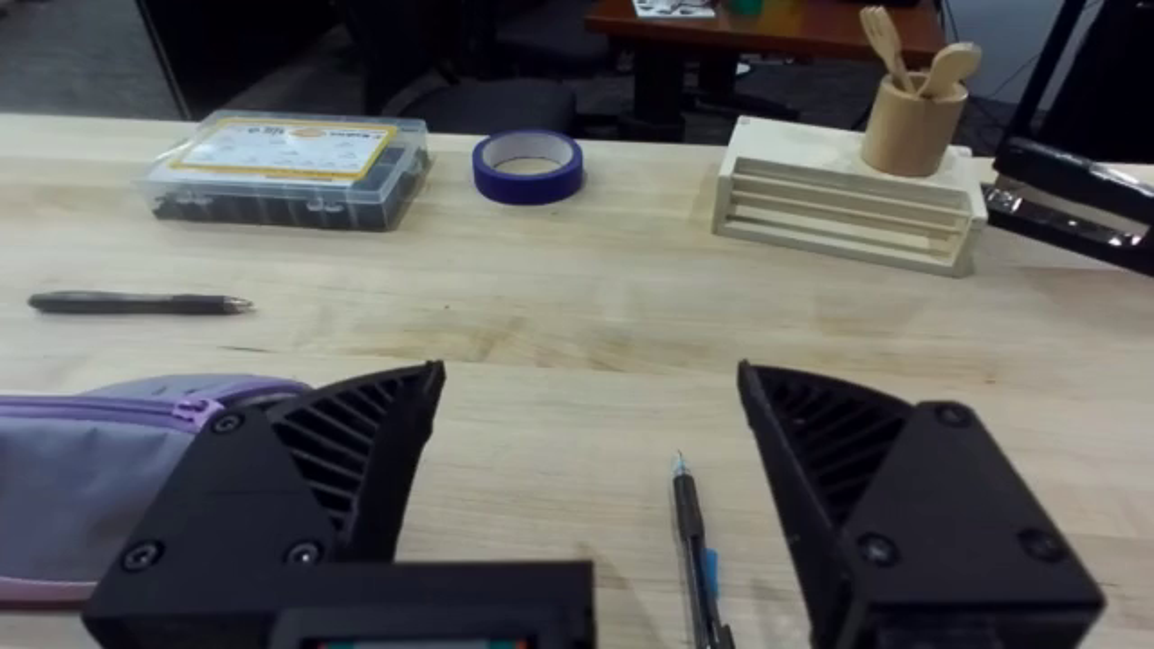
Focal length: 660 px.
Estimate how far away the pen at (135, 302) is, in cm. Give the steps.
True span ≈ 14.3 cm
Opposite edges: (29, 301), (251, 304)
Span in pixels = √((251 - 29)² + (304 - 301)²) = 222 px
Distance from the camera = focal length · true span / span in pixels = 660 · 14.3 / 222 = 42.5 cm
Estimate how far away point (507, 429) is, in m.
0.365
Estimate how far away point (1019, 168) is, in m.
0.502
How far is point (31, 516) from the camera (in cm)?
26.1
